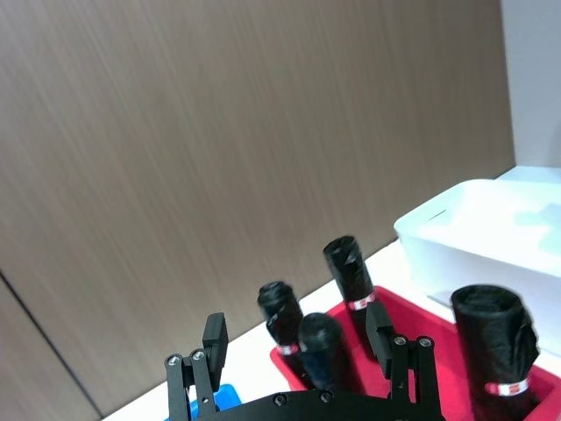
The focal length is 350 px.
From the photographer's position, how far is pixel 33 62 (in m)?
0.400

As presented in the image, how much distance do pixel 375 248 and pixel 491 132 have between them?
40.1cm

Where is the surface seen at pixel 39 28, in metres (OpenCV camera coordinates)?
(-0.284, -0.208, 0.399)

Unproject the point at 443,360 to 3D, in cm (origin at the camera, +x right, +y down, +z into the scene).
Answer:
(18.4, 17.5, 39.2)

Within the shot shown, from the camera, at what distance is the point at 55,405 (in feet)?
1.511

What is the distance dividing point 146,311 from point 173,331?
53 millimetres

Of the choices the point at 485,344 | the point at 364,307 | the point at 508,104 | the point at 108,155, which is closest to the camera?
the point at 485,344

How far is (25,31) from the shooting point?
394mm

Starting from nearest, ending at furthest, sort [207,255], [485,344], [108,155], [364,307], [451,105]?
[485,344] → [364,307] → [108,155] → [207,255] → [451,105]

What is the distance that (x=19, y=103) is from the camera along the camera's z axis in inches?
15.73

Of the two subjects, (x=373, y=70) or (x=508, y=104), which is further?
(x=508, y=104)

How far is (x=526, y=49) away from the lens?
0.723 m

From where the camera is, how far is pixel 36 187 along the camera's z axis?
418 mm

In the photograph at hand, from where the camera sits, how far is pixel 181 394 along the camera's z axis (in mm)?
143

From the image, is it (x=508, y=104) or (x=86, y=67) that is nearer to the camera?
(x=86, y=67)

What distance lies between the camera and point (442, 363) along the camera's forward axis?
39.6 centimetres

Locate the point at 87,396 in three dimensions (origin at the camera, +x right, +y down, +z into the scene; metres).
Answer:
(-0.273, 0.264, 0.477)

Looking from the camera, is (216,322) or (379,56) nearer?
(216,322)

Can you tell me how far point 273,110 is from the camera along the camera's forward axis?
0.543 m

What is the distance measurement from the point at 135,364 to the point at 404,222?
0.452 meters

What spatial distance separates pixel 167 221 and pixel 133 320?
0.493 feet

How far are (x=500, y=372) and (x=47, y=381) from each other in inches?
20.60

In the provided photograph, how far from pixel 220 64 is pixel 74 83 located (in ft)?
0.624
